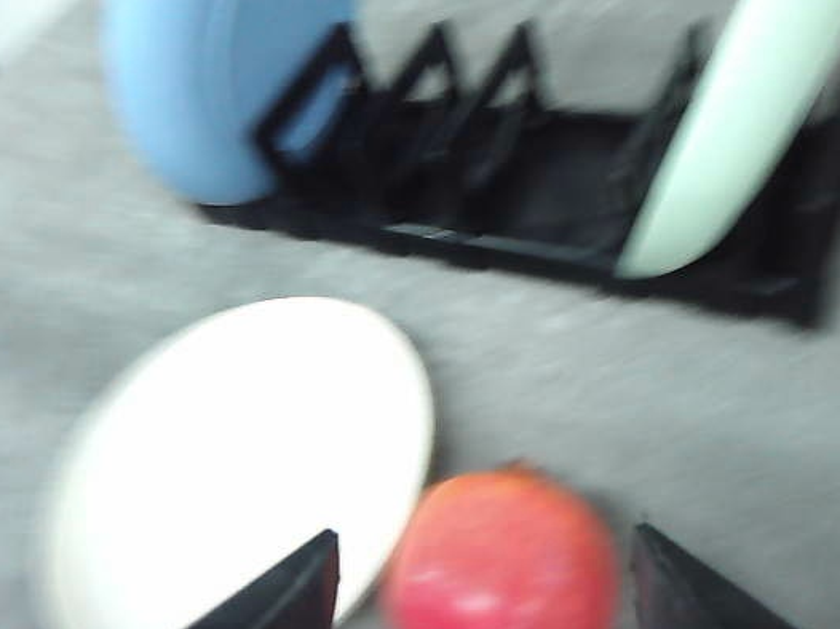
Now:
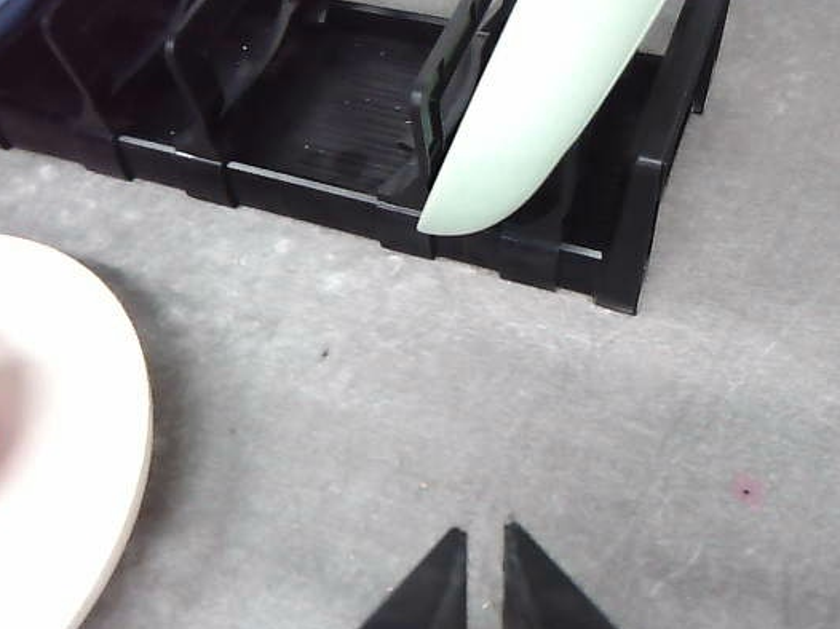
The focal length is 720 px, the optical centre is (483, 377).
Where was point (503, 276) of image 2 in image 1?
[704, 309]
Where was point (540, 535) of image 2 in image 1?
[744, 520]
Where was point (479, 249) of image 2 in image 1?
[681, 289]
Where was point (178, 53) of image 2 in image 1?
[444, 157]
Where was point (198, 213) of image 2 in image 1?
[454, 276]
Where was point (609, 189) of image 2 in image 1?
[796, 229]
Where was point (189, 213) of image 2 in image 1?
[447, 276]
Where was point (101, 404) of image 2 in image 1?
[389, 418]
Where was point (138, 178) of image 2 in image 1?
[408, 253]
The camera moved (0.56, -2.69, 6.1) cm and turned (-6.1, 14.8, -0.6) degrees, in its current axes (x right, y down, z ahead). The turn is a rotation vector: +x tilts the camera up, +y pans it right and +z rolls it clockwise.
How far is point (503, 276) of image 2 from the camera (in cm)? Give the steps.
Same point in image 1: (704, 309)
Lens distortion: small
Without the rotation = (704, 309) rotated by (6.1, -14.8, 0.6) degrees = (514, 236)
Parallax in y = 236 − 276 = -40 px
Pixels from centre = 236 − 377 = -141 px
Depth = (focal length × move down − pixels from centre × move ahead) / parallax = (720 × (-2.69) − (-141) × 6.1) / (-40) = (-1936.8 − (-860.1)) / (-40) = -1076.7 / (-40) = 26.9 cm
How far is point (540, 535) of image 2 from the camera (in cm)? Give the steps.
Same point in image 1: (744, 520)
Lens distortion: small
Without the rotation = (744, 520) rotated by (6.1, -14.8, 0.6) degrees = (544, 437)
Parallax in y = 437 − 535 = -98 px
Pixels from centre = 437 − 377 = 60 px
Depth = (focal length × move down − pixels from centre × move ahead) / parallax = (720 × (-2.69) − 60 × 6.1) / (-98) = (-1936.8 − 366) / (-98) = -2302.8 / (-98) = 23.5 cm
